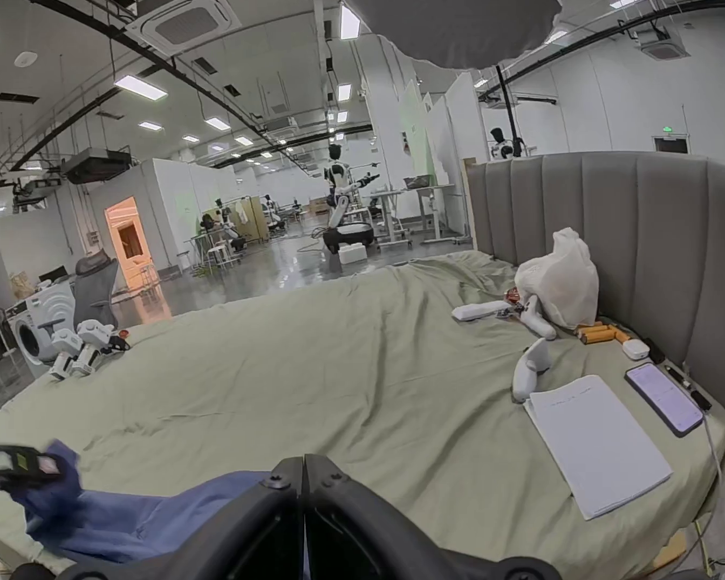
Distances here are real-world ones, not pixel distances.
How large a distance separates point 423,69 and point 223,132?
510.1 cm

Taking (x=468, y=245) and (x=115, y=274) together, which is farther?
(x=468, y=245)

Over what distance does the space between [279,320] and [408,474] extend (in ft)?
2.203

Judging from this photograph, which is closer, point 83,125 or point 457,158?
point 457,158

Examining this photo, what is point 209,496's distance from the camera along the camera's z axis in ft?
1.003

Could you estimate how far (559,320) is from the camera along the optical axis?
55.9 cm

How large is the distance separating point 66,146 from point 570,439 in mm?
8959

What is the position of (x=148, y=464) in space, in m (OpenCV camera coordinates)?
(-0.348, 0.285, 0.363)

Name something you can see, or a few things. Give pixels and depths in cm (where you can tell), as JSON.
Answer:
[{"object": "phone", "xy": [663, 396]}, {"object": "notebook", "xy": [599, 443]}, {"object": "white bag", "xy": [559, 286], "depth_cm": 54.7}, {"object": "grey headboard", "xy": [631, 247]}, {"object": "shirt", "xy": [139, 522], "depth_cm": 24.3}]

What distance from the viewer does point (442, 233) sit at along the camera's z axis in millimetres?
4207

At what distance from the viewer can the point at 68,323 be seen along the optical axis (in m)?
1.592

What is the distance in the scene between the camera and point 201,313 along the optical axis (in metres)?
1.144

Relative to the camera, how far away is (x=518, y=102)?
7433 mm

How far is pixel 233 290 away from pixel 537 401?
383.0 cm

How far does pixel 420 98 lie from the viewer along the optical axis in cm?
357.9

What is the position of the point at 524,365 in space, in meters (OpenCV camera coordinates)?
(0.272, 0.115, 0.460)

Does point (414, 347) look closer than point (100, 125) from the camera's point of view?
Yes

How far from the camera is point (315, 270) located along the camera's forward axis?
3815mm
